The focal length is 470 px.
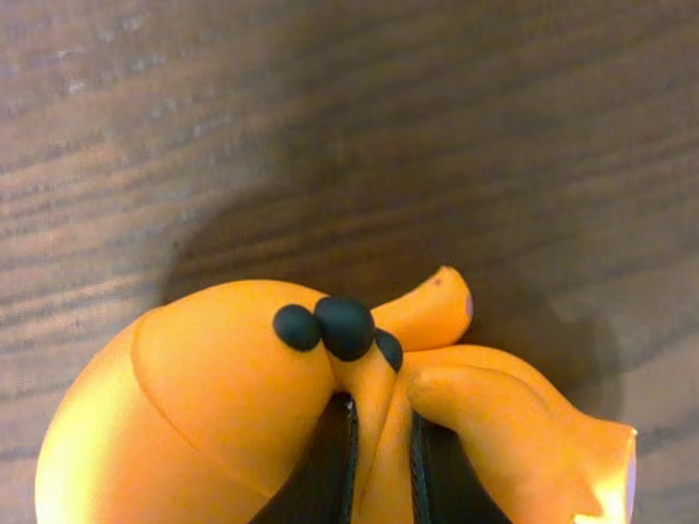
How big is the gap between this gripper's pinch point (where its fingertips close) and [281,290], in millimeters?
36

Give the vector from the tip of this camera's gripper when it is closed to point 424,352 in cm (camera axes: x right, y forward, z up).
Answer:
(1.1, 1.0, 1.4)

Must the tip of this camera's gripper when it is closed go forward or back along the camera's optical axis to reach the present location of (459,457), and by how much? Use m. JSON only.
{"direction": "back", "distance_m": 0.028}

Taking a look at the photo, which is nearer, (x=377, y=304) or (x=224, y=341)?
(x=224, y=341)

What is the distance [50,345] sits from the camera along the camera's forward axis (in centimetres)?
12.6

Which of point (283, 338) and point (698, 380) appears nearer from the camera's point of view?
point (283, 338)

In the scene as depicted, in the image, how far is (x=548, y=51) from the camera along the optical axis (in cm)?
10.5

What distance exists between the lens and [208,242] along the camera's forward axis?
118 millimetres

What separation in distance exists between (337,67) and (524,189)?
53mm

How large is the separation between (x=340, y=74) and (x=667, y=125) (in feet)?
0.26

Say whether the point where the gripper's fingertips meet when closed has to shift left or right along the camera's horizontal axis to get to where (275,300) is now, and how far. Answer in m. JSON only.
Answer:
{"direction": "left", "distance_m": 0.021}

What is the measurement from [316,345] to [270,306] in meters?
0.01

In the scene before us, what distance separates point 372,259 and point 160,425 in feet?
0.19

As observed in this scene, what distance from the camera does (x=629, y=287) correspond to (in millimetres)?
112

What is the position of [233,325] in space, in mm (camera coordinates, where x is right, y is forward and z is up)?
(-22, 93, -12)

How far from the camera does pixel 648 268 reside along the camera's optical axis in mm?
111

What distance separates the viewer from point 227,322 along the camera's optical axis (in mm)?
93

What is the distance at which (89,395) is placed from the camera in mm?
91

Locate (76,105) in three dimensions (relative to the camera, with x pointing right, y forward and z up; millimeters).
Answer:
(-64, 115, 37)

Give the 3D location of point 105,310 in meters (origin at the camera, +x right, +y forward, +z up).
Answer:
(-0.061, 0.123, -0.012)

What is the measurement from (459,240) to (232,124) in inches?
2.39

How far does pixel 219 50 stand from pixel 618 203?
101 mm

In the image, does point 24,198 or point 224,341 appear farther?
point 24,198

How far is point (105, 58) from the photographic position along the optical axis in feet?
0.37

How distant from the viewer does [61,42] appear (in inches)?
4.43
